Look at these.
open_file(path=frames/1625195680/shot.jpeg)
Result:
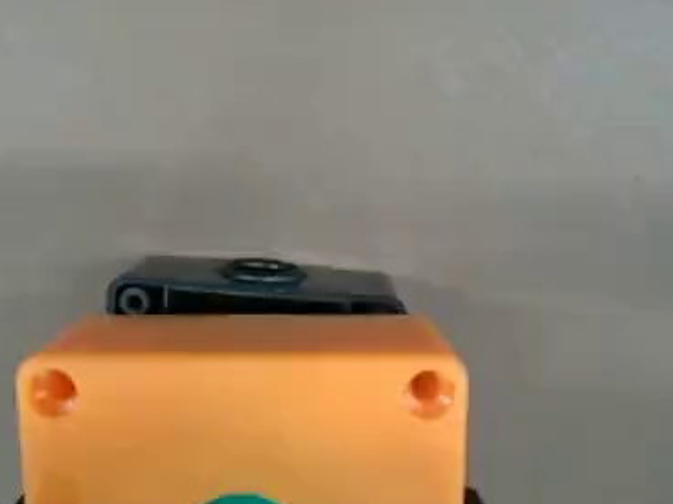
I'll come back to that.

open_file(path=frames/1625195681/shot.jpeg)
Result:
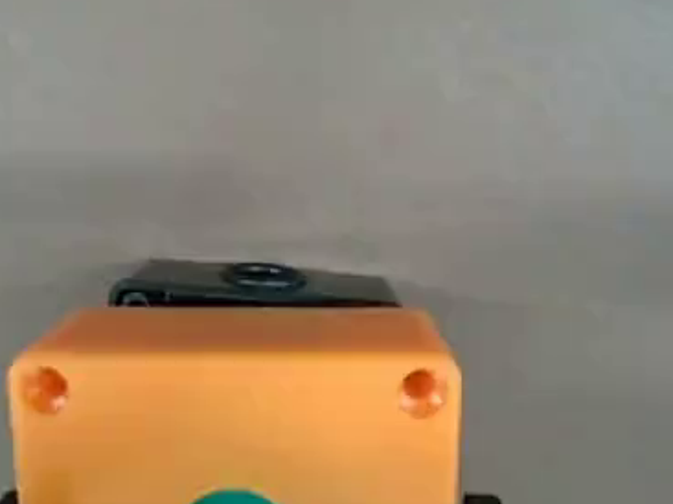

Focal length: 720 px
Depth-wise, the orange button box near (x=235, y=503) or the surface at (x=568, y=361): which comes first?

The orange button box near (x=235, y=503)

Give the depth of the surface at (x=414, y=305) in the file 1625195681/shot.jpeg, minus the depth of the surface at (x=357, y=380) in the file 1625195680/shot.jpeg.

7.7 cm

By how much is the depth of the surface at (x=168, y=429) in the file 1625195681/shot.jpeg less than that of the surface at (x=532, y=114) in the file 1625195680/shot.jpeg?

7.3 cm

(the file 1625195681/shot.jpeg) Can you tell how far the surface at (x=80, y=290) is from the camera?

19.4 cm

